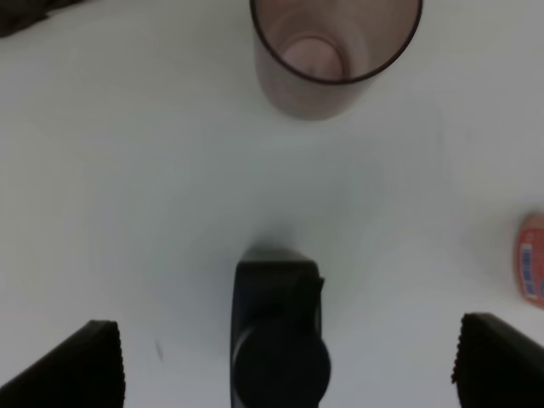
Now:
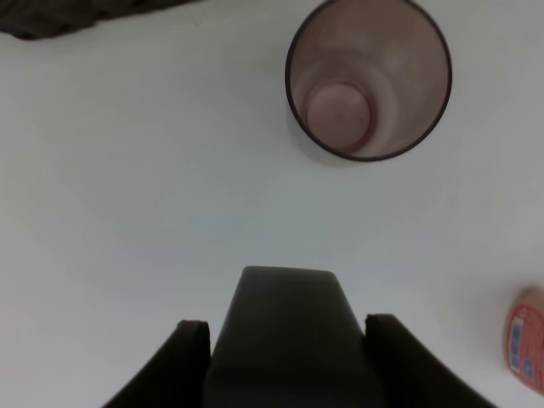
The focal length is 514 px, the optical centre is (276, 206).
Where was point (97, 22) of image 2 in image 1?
[49, 13]
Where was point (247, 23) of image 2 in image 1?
out of view
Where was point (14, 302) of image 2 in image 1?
[7, 314]
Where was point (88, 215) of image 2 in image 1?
[71, 211]
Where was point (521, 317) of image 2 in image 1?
[528, 242]
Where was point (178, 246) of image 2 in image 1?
[168, 229]
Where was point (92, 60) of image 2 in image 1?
[51, 52]
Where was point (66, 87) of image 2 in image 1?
[29, 84]
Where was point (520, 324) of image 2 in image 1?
[529, 248]
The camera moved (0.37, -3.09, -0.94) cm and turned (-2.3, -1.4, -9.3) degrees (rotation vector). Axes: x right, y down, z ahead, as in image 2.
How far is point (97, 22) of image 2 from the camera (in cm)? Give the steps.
Same point in image 1: (49, 13)
Lens distortion: small
With the camera's turn undone = (49, 13) rotated by (2.3, 1.4, 9.3) degrees = (96, -42)
Shift in y = -42 − 22 = -64 px
Pixels from centre = -42 − 206 = -248 px
Depth = (focal length × move down − pixels from centre × move ahead) ÷ shift = (514 × (-3.09) − (-248) × (-0.94)) ÷ (-64) = (-1588.26 − 233.12) ÷ (-64) = -1821.38 ÷ (-64) = 28.5 cm
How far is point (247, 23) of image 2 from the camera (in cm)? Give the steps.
Same point in image 1: out of view, so can't triangulate
Depth by eye ≈ 28.3 cm
